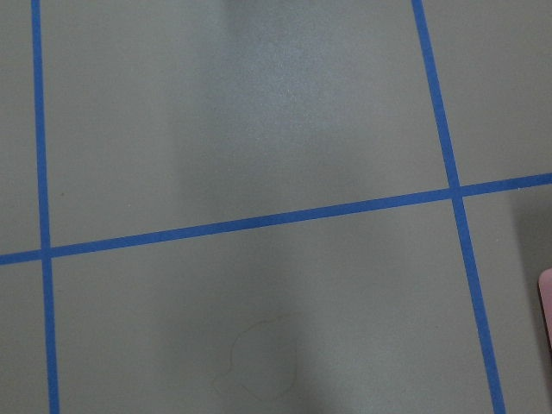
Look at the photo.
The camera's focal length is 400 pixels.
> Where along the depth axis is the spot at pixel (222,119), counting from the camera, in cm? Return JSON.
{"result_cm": 40.0}
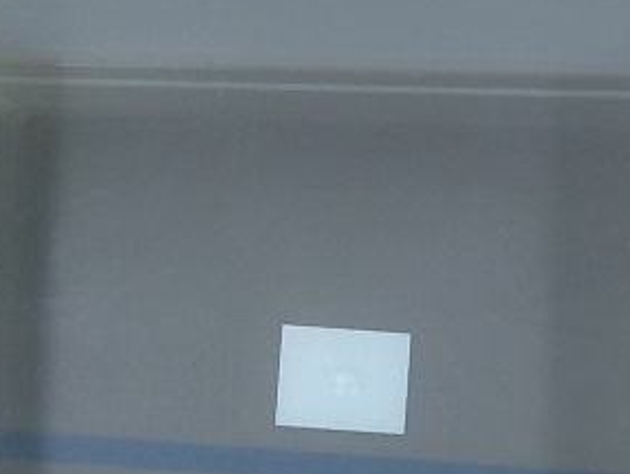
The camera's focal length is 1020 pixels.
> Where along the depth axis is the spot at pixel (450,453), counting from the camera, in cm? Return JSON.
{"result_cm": 34.7}
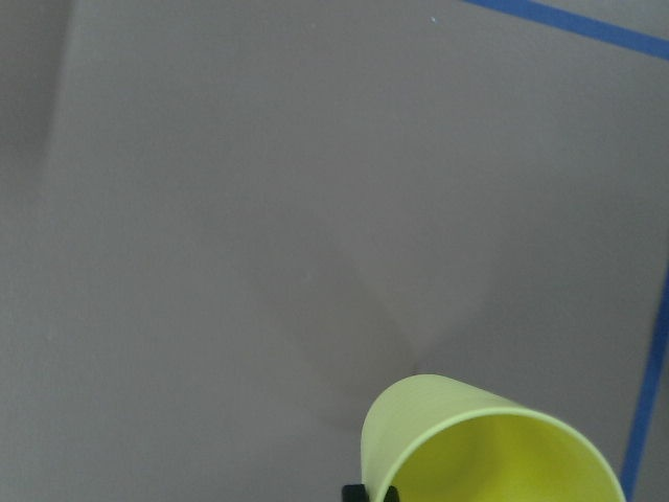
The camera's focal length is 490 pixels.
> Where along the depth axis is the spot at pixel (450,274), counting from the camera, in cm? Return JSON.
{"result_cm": 26.5}
